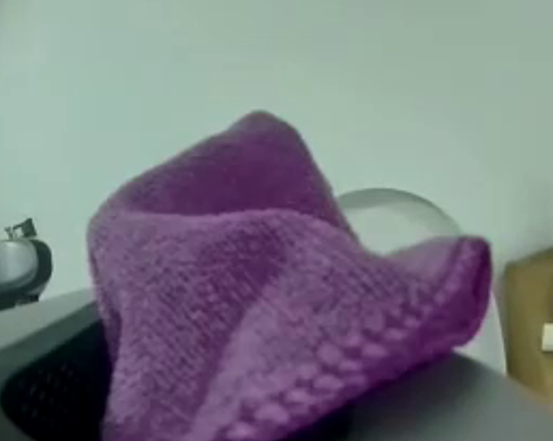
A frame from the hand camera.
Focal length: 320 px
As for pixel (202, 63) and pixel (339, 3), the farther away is pixel (202, 63).
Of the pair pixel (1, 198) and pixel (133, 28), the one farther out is pixel (1, 198).
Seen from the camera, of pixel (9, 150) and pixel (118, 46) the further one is pixel (9, 150).
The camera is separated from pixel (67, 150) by 106 centimeters.
